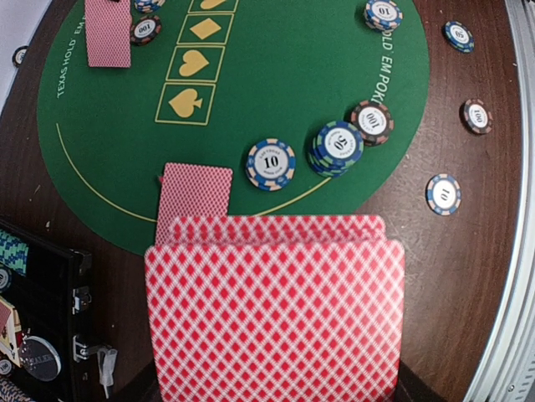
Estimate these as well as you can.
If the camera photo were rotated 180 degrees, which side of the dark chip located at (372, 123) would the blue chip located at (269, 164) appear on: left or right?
right
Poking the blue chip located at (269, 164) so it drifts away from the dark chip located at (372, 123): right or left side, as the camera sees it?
right
